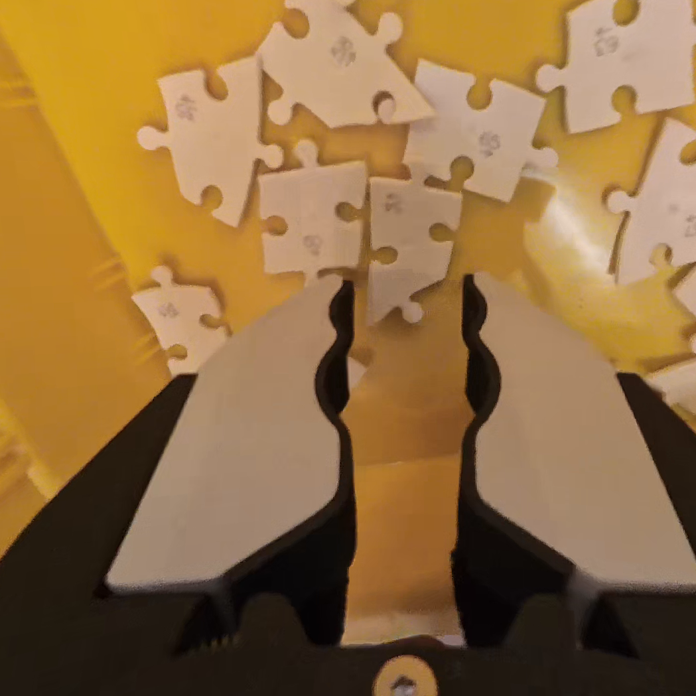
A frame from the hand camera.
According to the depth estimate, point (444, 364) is 6.1 inches from the camera.
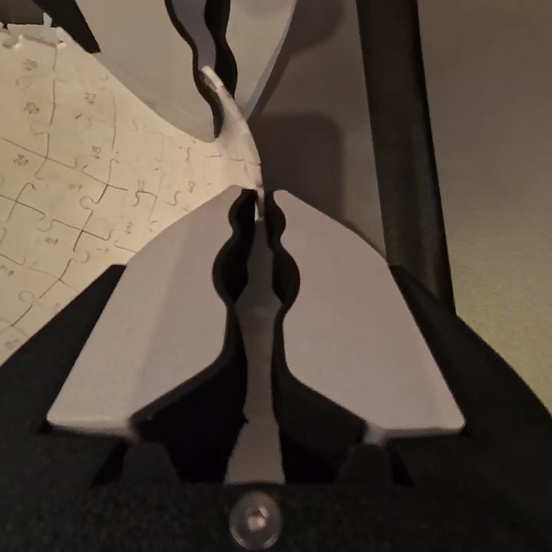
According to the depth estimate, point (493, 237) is 6.5 inches from the camera.
